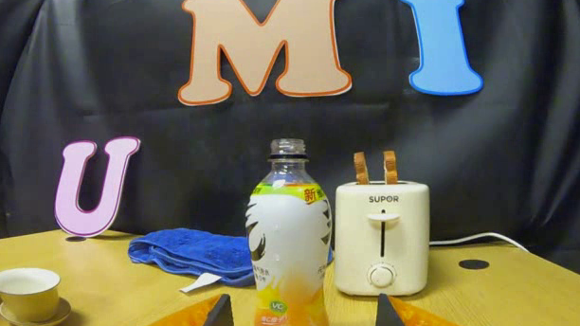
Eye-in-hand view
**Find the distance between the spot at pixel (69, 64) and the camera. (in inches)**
23 in

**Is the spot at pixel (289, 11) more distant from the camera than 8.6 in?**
yes

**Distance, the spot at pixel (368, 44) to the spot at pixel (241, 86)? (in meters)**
0.26 m

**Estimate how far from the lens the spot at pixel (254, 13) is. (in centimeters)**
54 cm

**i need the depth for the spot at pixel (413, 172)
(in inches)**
20 in

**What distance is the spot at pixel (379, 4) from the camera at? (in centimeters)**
51 cm

